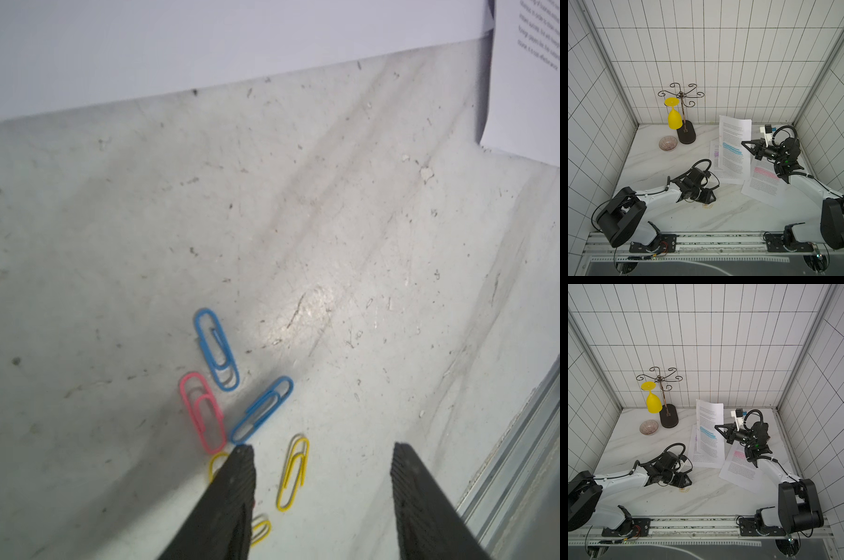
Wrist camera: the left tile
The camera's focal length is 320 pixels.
<question>Distance from the jaw tips to the metal rail at (558,401) along the approach axis? Report lengths in mm.</question>
<answer>I'd say 140 mm.</answer>
<question>left or right of the gripper, the metal rail at (558,401)?</question>
<answer>Right.</answer>
